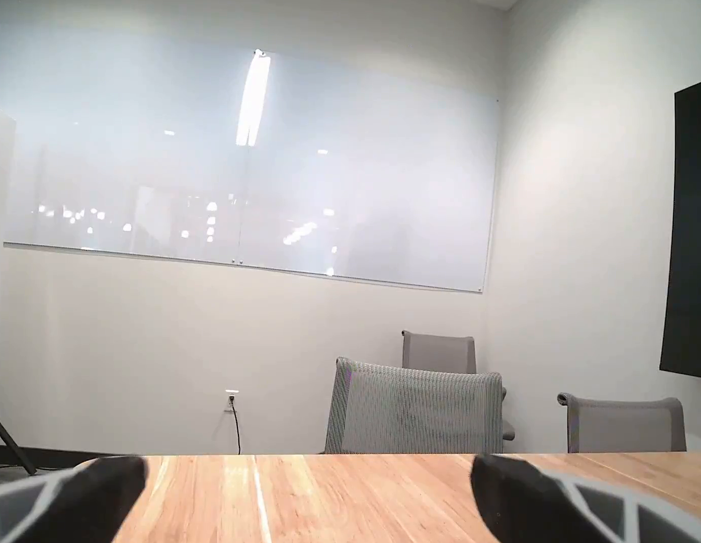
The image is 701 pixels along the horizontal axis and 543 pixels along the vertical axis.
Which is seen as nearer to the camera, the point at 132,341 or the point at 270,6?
the point at 132,341

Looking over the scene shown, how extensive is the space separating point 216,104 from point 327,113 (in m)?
0.623

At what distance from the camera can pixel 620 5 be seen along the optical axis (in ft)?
7.154

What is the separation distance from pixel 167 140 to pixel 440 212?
1.617 m

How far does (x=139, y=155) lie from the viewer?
2.632 m

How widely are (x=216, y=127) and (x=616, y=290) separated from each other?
2.158m

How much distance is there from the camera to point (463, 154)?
3.078m

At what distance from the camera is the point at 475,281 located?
120.02 inches

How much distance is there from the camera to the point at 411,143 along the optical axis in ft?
9.850

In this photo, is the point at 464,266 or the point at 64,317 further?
the point at 464,266

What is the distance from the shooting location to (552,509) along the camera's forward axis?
8.0 cm

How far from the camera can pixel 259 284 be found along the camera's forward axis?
9.008 ft

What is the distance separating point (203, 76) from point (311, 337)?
158.3 centimetres

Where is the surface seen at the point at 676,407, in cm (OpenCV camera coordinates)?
(97.5, 38.6, 138.7)

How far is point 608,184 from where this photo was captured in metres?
2.180

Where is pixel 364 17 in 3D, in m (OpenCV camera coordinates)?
(0.096, -1.515, 2.979)

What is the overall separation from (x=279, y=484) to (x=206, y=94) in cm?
246.8

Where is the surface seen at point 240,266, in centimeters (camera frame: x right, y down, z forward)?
(-60.3, -4.2, 272.5)

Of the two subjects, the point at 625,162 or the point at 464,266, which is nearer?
the point at 625,162

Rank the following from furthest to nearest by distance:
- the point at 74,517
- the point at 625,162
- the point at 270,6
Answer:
1. the point at 270,6
2. the point at 625,162
3. the point at 74,517

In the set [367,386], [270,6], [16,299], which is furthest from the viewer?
[270,6]

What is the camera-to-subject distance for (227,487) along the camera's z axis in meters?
0.741

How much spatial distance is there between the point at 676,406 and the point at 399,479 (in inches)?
40.14
